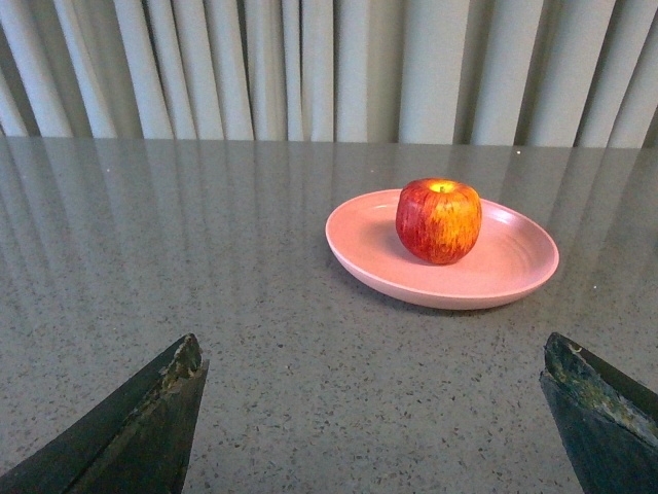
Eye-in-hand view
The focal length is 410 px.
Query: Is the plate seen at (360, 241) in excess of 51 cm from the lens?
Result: no
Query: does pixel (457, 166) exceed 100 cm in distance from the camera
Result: no
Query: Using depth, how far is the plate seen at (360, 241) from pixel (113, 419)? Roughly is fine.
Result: ~32 cm
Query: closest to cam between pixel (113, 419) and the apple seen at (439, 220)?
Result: pixel (113, 419)
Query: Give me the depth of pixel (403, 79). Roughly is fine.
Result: ~70 cm
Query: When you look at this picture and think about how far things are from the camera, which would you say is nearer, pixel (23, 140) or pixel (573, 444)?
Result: pixel (573, 444)
